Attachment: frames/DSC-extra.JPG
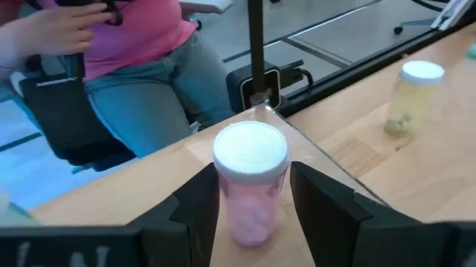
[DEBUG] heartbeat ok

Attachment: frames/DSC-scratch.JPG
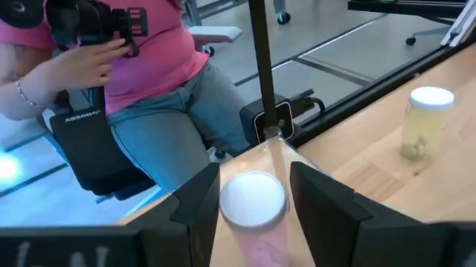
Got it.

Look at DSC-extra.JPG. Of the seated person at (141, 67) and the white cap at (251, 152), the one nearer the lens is the white cap.
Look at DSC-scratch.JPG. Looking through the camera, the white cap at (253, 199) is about 9.8 centimetres away.
